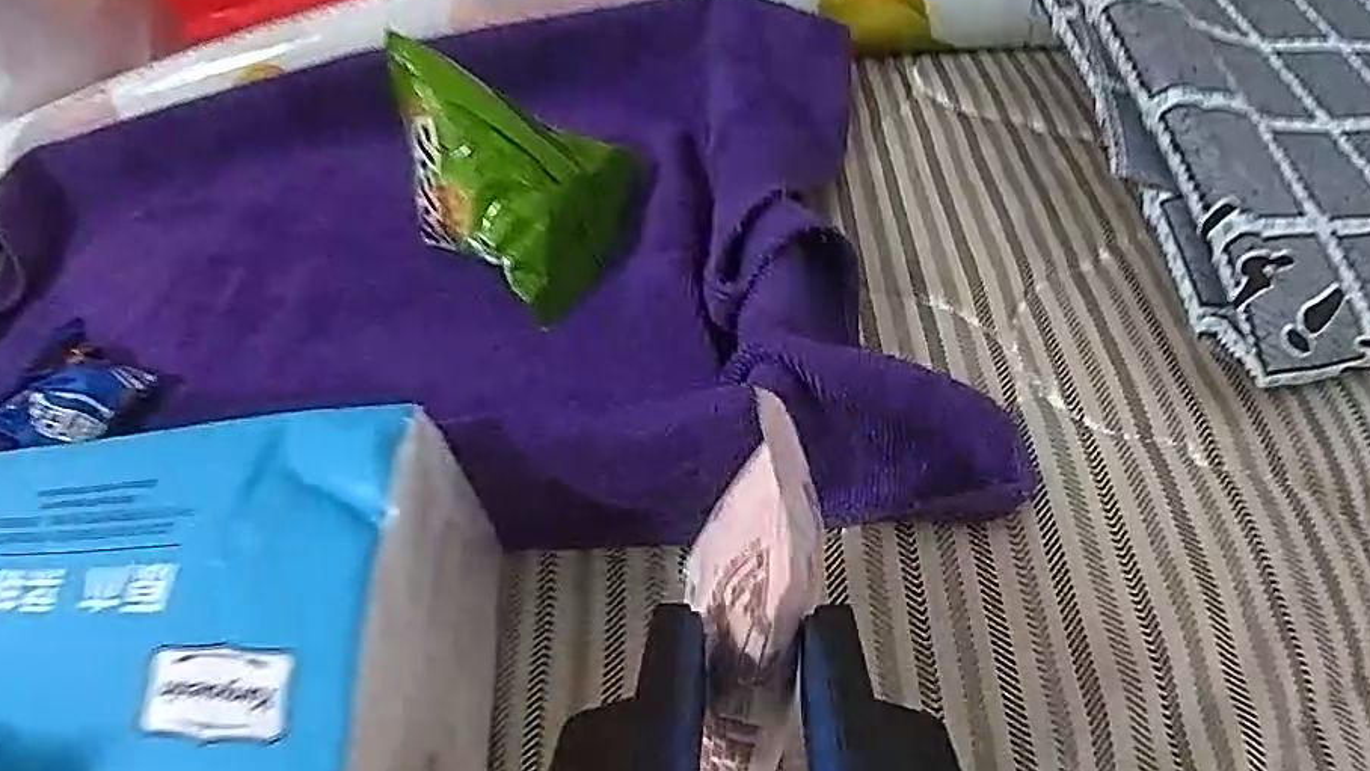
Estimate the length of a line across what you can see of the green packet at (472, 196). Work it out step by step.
True span: about 4.4 cm
Opposite edges: (447, 246), (519, 108)
Apparent span = sqrt((519 - 447)^2 + (246 - 108)^2) = 156 px
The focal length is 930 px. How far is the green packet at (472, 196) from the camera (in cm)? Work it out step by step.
Distance = focal length * true span / apparent span = 930 * 4.4 / 156 = 26.2 cm
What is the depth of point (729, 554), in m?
0.131
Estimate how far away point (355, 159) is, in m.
0.327
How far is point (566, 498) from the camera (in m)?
0.193
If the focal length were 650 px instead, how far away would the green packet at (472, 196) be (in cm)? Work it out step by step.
Distance = focal length * true span / apparent span = 650 * 4.4 / 156 = 18.3 cm
